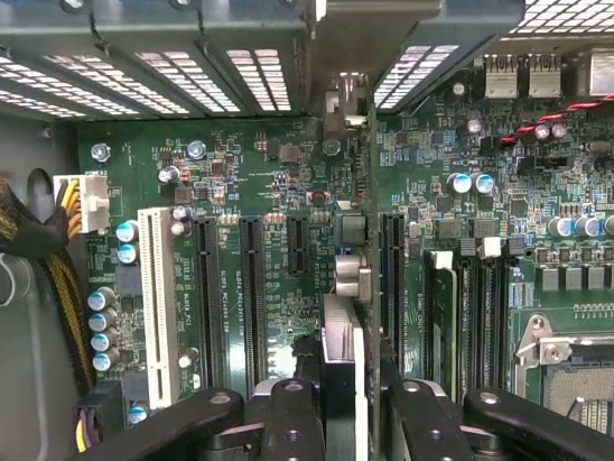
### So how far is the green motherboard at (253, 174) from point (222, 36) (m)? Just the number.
0.106

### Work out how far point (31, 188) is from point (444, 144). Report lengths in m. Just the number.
0.172

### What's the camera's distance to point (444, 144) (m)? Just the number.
0.191

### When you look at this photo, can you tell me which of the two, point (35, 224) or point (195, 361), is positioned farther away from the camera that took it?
point (195, 361)

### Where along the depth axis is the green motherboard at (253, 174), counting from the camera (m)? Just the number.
0.193

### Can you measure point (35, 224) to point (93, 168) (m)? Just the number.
0.063

